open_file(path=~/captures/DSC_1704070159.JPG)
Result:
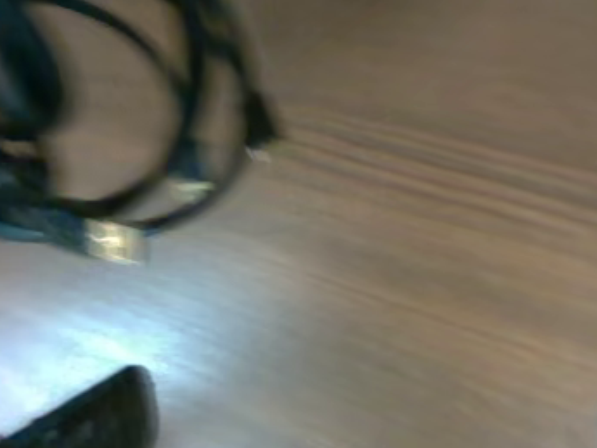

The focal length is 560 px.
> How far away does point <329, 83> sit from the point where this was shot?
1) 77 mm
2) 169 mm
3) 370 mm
3)
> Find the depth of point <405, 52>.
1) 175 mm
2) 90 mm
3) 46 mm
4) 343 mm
4)
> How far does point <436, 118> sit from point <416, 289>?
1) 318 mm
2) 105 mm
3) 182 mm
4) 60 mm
2)
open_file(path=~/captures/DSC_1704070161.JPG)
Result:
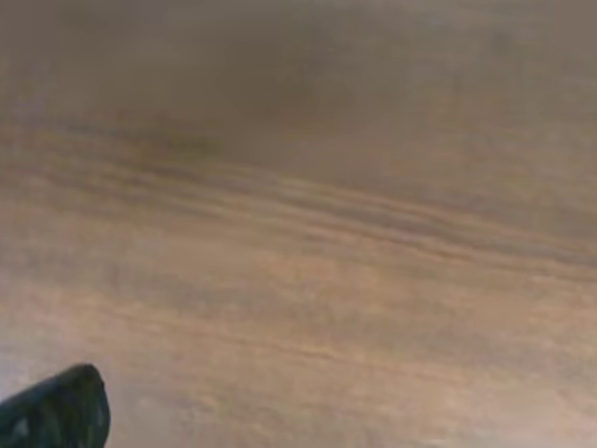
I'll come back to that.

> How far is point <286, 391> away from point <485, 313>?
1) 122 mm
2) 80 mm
1)
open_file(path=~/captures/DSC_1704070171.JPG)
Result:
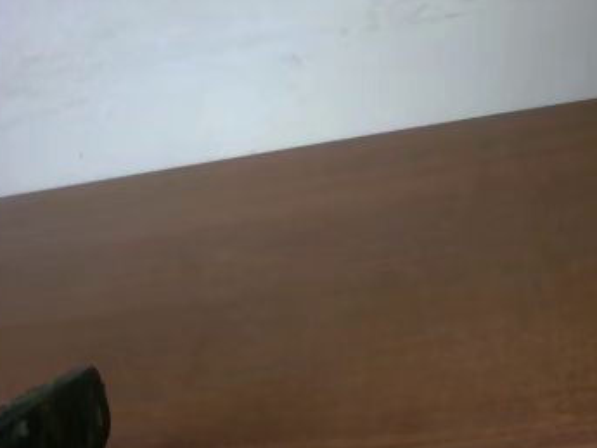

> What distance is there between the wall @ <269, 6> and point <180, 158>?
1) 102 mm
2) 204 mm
2)
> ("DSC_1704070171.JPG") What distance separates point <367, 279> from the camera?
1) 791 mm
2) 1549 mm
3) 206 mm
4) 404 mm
4)
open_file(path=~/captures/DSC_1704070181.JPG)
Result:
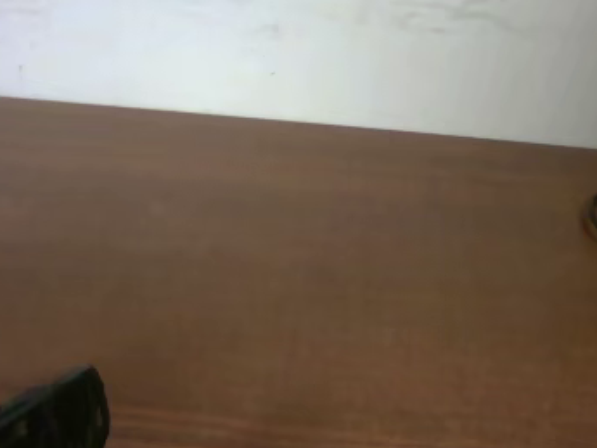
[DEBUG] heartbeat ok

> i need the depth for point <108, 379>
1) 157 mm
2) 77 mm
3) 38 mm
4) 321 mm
4)
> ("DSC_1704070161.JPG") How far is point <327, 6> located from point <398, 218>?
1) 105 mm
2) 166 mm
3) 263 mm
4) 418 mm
2)
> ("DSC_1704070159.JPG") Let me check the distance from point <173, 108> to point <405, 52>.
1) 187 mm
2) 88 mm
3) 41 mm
1)
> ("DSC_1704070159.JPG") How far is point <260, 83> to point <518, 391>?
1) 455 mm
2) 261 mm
2)
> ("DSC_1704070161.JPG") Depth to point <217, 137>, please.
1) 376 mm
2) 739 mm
1)
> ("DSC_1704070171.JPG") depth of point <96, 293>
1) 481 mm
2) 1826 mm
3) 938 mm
1)
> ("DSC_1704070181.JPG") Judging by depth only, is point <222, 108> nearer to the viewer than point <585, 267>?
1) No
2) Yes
1)
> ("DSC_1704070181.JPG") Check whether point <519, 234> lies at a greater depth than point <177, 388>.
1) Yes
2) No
1)
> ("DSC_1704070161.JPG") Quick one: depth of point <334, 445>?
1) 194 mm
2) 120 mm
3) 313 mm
3)
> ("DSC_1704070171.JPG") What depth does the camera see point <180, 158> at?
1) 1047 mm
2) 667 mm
2)
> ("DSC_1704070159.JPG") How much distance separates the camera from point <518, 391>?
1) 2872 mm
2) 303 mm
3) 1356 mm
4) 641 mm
2)
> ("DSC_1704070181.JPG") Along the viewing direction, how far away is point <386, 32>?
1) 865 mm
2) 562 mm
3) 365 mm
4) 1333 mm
2)
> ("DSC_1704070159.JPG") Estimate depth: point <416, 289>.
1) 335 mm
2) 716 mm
1)
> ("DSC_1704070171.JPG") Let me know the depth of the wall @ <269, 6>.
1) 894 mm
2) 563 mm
2)
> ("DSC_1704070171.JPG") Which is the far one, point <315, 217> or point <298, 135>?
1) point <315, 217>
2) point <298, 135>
2)
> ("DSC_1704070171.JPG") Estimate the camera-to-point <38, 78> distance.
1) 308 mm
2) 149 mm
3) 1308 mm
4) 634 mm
4)
